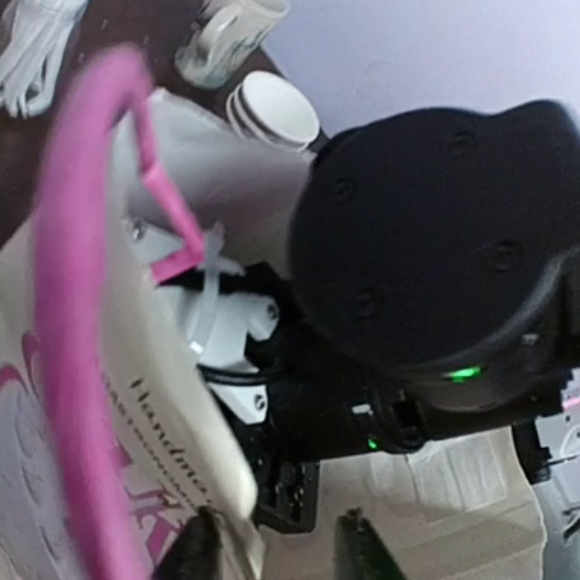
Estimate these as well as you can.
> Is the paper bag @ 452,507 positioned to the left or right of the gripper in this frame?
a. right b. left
a
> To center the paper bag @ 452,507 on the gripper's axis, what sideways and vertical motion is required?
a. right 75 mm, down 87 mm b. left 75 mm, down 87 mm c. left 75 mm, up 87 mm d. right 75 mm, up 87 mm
a
